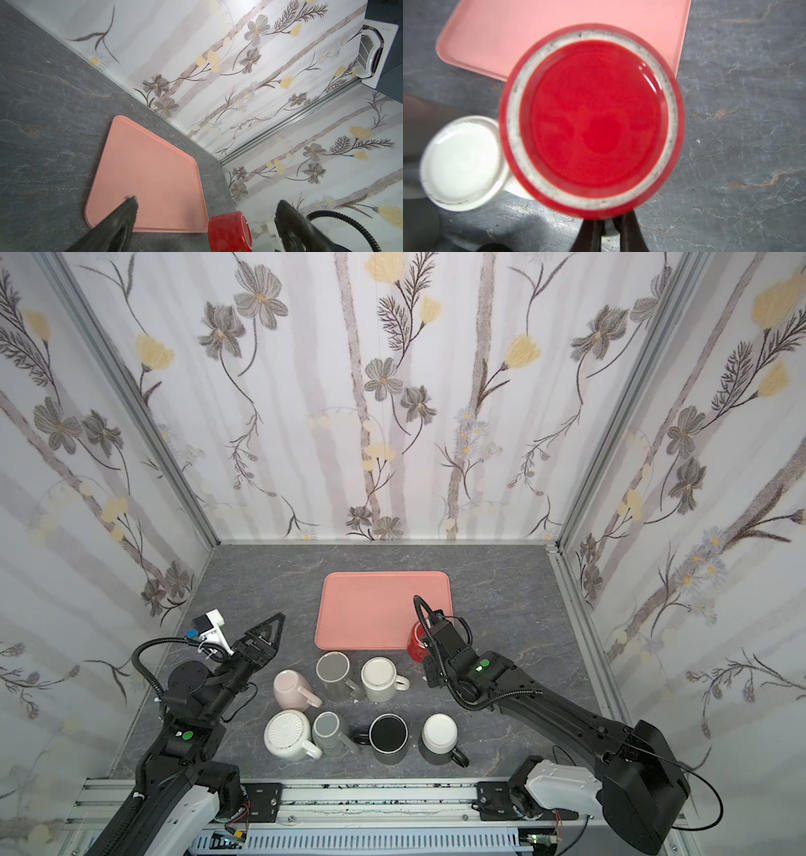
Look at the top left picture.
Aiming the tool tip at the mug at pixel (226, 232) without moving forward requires 0.051 m right and 0.270 m down.
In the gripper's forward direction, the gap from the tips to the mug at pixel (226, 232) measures 0.127 m.
